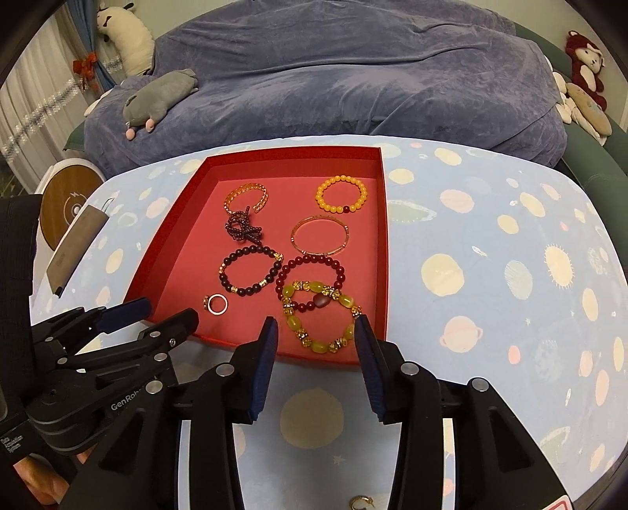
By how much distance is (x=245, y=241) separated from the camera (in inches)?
10.62

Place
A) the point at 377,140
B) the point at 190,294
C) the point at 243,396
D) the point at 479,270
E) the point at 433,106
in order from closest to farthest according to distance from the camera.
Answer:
the point at 243,396, the point at 479,270, the point at 190,294, the point at 377,140, the point at 433,106

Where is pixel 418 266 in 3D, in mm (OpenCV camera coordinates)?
(103, 3, 228)

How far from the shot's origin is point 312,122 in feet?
2.298

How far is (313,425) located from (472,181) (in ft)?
1.187

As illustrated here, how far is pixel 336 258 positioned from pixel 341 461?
189mm

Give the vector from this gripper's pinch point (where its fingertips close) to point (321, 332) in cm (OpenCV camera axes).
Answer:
(0.4, 2.3, 7.6)

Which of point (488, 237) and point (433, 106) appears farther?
point (433, 106)

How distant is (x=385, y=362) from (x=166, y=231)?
26.8cm

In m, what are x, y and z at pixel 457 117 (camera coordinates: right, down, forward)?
(0.475, -0.493, 0.605)

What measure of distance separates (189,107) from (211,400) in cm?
108.9

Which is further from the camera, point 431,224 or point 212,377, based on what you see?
point 431,224

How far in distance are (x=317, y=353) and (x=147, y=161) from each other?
110.0 centimetres

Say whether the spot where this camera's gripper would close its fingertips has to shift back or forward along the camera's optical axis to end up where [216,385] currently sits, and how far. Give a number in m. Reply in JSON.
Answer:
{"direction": "back", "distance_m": 0.061}

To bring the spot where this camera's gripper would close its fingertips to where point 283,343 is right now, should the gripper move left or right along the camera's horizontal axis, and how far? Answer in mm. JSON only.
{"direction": "left", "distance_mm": 29}

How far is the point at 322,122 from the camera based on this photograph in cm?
70.0

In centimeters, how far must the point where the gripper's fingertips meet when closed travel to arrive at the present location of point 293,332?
8.4

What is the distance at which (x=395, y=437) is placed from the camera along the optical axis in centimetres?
15.1

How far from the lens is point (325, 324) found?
0.208m

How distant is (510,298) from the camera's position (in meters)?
0.193

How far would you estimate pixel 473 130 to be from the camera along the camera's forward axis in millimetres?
616

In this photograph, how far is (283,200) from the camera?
0.975ft

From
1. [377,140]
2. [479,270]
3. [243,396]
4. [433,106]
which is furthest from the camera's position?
[433,106]

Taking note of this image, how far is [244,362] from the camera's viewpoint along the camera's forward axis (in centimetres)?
8.6

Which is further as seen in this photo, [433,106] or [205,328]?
[433,106]

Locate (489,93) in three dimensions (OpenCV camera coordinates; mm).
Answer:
(661, -650, 569)

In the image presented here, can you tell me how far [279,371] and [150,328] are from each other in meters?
0.114
